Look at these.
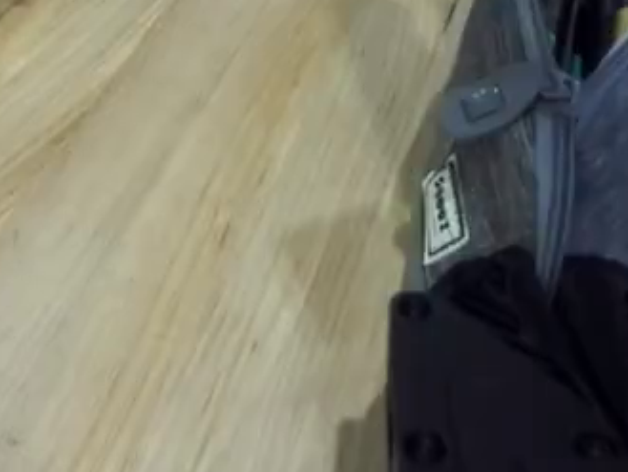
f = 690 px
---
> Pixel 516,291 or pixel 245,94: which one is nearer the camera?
pixel 516,291
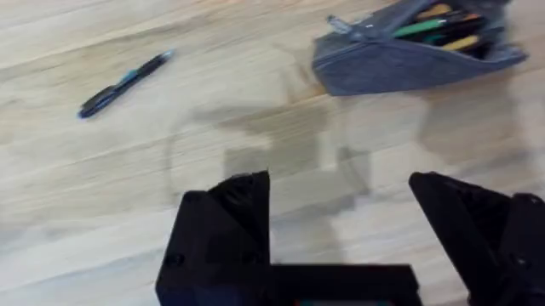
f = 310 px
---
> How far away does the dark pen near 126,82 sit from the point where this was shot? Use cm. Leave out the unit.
39
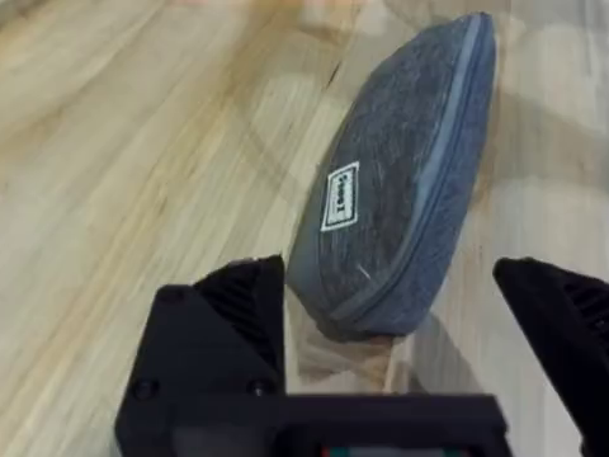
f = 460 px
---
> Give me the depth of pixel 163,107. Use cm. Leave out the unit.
29
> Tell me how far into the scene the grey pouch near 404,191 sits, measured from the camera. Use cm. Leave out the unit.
19
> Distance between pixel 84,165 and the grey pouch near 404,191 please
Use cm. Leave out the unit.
18
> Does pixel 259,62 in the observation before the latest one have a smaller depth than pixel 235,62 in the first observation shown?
Nope.
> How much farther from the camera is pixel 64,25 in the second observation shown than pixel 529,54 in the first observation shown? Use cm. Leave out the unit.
18
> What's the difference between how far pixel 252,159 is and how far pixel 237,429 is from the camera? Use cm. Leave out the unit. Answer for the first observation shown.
6
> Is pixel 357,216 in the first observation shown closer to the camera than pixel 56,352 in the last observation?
Nope.
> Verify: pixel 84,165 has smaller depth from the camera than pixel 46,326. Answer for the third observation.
Nope.
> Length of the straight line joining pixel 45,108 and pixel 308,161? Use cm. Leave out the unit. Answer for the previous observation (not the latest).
34
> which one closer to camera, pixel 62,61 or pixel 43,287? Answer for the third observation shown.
pixel 43,287
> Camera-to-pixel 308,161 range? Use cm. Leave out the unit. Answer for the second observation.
41
